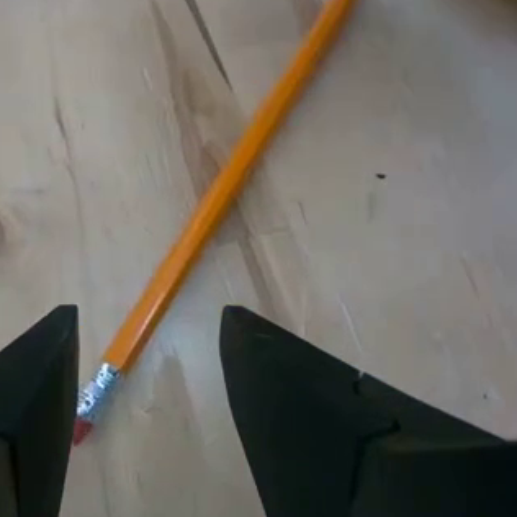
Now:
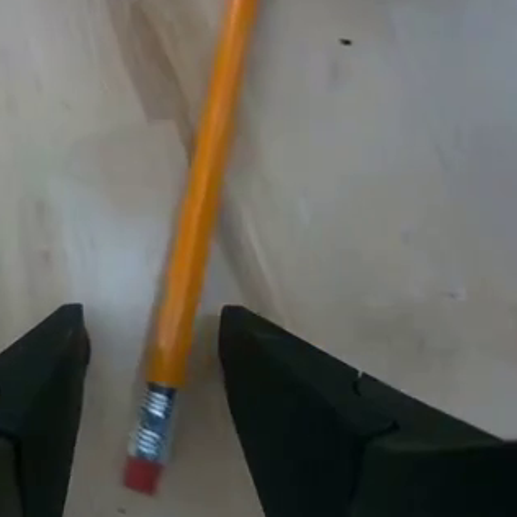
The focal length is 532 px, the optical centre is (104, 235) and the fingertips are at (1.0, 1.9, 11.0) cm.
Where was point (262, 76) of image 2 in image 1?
[310, 205]
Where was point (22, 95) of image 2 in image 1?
[114, 223]
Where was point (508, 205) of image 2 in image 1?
out of view
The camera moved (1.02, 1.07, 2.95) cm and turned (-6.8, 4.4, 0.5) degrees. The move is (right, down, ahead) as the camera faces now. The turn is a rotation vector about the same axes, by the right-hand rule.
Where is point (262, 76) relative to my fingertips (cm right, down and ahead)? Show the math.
In image 1: (310, 205)
Lens distortion: small
Corrected for the turn = (310, 205) rotated by (6.8, -4.4, -0.5) degrees = (266, 141)
Disparity in y = 141 - 76 = 65 px
Pixels from centre = 141 - 235 = -94 px
Depth = (focal length * move down - pixels from centre * move ahead) / disparity = (532 * 1.07 - (-94) * 2.95) / 65 = (569.24 - (-277.3)) / 65 = 846.54 / 65 = 13.0 cm
Right of the camera = (x - centre x) * depth / focal length = (262 - 104) * 13.0 / 532 = 3.9 cm
Down from the camera = (y - centre y) * depth / focal length = (76 - 235) * 13.0 / 532 = -3.9 cm
Offset = (right, down, depth) - fingertips = (3.9, -3.9, 13.0) - (1.0, 1.9, 11.0) = (2.9, -5.8, 2.0) cm
Would closing now pinch that exact spot? no
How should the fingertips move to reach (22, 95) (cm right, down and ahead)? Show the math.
In image 1: (114, 223)
Lens distortion: small
Corrected for the turn = (114, 223) rotated by (6.8, -4.4, -0.5) degrees = (73, 159)
Disparity in y = 159 - 95 = 64 px
Pixels from centre = 159 - 235 = -76 px
Depth = (focal length * move down - pixels from centre * move ahead) / disparity = (532 * 1.07 - (-76) * 2.95) / 64 = (569.24 - (-224.2)) / 64 = 793.44 / 64 = 12.4 cm
Right of the camera = (x - centre x) * depth / focal length = (22 - 104) * 12.4 / 532 = -1.9 cm
Down from the camera = (y - centre y) * depth / focal length = (95 - 235) * 12.4 / 532 = -3.3 cm
Offset = (right, down, depth) - fingertips = (-1.9, -3.3, 12.4) - (1.0, 1.9, 11.0) = (-2.9, -5.2, 1.4) cm
Would closing now pinch that exact spot? no
